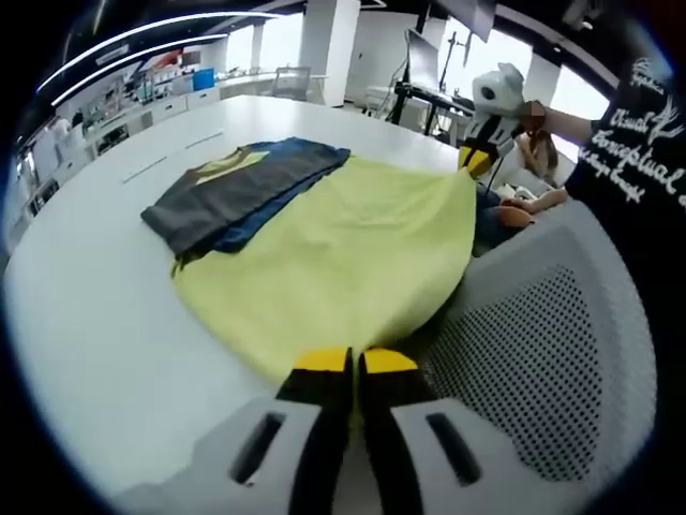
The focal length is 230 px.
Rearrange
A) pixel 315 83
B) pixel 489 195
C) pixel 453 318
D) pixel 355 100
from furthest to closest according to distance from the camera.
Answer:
pixel 355 100 → pixel 315 83 → pixel 489 195 → pixel 453 318

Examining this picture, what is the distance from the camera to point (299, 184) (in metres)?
0.296

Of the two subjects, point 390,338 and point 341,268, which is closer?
point 390,338

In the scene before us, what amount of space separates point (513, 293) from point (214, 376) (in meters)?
0.230

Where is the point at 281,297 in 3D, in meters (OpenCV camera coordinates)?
(-0.056, 0.034, 0.171)

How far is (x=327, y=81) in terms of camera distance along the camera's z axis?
10.445 feet

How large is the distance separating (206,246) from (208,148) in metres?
0.333

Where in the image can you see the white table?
(97, 322)

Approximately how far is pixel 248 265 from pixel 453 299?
18.7 cm

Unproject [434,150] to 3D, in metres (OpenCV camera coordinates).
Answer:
(0.217, -0.273, 0.527)

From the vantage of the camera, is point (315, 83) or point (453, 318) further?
point (315, 83)

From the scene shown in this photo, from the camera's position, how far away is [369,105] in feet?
8.620

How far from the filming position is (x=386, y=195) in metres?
0.279

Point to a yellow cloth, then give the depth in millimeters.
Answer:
(343, 246), 210 millimeters

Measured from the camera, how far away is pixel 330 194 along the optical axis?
0.282 metres

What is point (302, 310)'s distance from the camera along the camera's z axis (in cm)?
16.2

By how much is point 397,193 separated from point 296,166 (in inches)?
6.28

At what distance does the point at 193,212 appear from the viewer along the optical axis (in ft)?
0.758

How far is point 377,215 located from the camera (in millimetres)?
247
